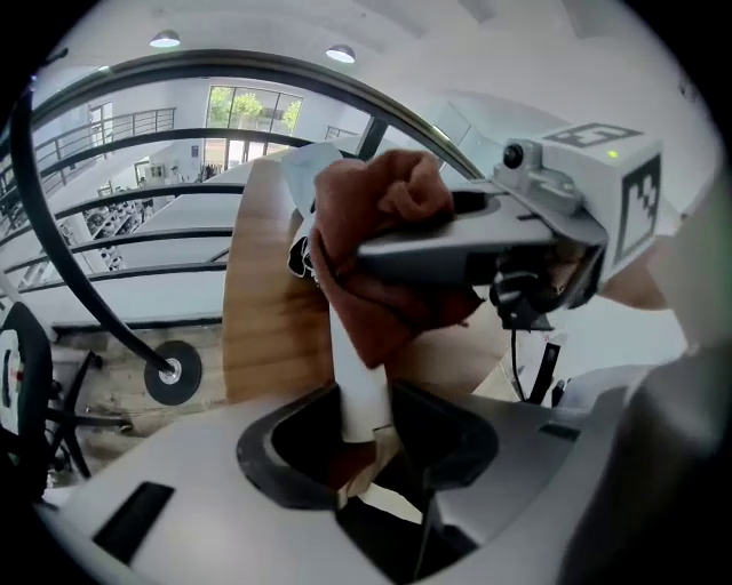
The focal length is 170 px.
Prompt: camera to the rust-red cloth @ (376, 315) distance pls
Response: 0.111 m.

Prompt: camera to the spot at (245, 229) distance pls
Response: 0.165 m.

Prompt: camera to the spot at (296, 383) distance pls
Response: 0.098 m.

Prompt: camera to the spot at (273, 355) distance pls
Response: 0.103 m.

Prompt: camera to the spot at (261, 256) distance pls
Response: 0.150 m.

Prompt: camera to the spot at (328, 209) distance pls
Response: 0.102 m.

